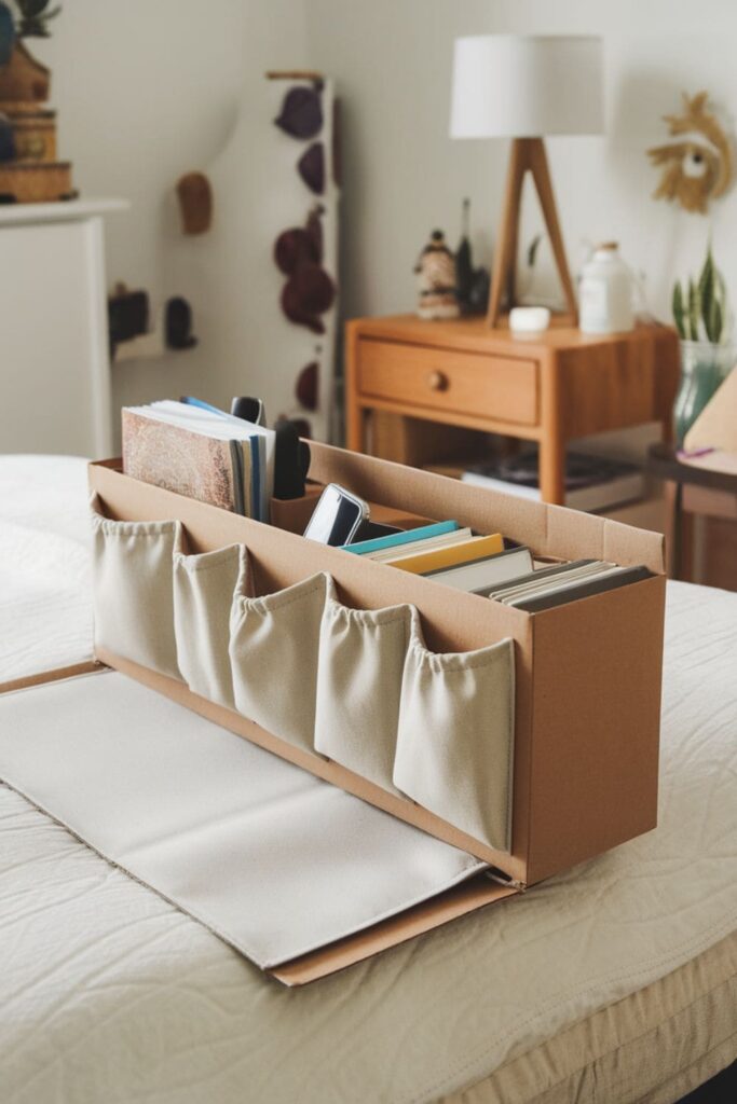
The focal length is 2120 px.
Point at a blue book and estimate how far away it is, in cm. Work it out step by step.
Position in the image: (401, 538)
Endpoints: (343, 551), (458, 524)
Size in the image = √((458 - 343)² + (551 - 524)²) = 118 px
Real size ≈ 10.2 cm
Distance from the camera = focal length × real size / size in the image = 2120 × 10.2 / 118 = 183.3 cm
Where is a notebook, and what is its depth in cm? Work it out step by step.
Position in the image: (564, 584)
Endpoints: (488, 596), (646, 568)
Size in the image = √((646 - 488)² + (596 - 568)²) = 160 px
Real size ≈ 12.9 cm
Distance from the camera = focal length × real size / size in the image = 2120 × 12.9 / 160 = 170.9 cm
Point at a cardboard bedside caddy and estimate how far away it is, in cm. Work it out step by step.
Position in the image: (554, 672)
Endpoints: (94, 464), (655, 809)
Size in the image = √((655 - 94)² + (809 - 464)²) = 659 px
Real size ≈ 52.4 cm
Distance from the camera = focal length × real size / size in the image = 2120 × 52.4 / 659 = 168.6 cm
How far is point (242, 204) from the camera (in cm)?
504.3
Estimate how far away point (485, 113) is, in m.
4.194
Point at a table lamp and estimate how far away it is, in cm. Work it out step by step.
Position in the image: (523, 116)
Endpoints: (493, 326), (528, 37)
Size in the image = √((528 - 493)² + (326 - 37)²) = 291 px
Real size ≈ 57.1 cm
Distance from the camera = focal length × real size / size in the image = 2120 × 57.1 / 291 = 416.0 cm
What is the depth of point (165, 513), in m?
1.997
